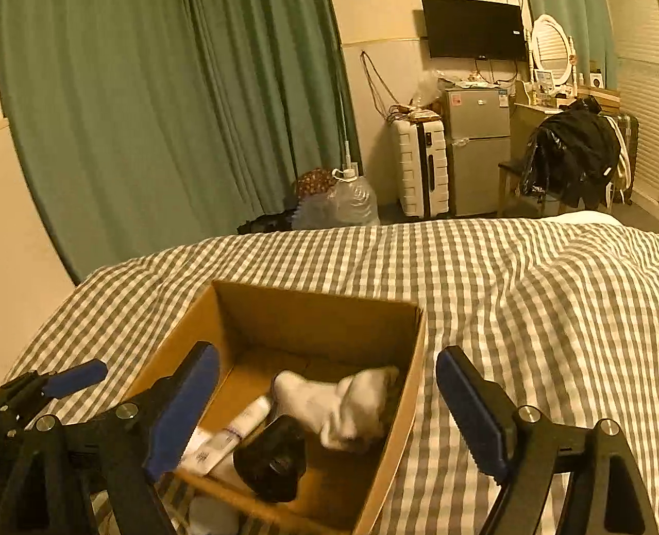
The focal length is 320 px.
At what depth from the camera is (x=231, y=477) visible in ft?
0.676

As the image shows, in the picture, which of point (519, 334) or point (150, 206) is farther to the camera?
point (150, 206)

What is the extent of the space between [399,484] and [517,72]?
2.291 meters

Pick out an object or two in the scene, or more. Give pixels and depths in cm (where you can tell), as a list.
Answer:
- white suitcase [420,168]: 160.8 cm
- small fridge [479,147]: 153.6 cm
- water jug [355,199]
- black jacket [572,157]: 85.0 cm
- open cardboard box [319,312]: 27.4 cm
- bed [561,327]: 23.0 cm

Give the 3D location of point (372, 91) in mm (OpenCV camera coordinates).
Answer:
(269, -1103, 1761)

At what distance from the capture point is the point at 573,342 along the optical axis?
0.211 m

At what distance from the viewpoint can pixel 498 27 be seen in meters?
1.359

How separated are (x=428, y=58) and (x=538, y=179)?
3.711 ft

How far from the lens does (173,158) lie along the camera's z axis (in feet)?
4.405

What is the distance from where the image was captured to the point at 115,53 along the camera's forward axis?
0.843 meters

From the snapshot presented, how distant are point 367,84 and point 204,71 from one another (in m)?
1.050

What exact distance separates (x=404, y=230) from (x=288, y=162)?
1.817m

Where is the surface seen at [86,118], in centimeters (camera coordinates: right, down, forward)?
(-84.4, -51.1, 76.7)

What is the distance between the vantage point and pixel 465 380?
0.085 metres

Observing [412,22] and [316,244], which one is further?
[412,22]

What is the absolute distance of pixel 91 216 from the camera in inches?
33.02

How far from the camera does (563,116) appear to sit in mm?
873

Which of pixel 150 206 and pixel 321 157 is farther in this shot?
pixel 321 157
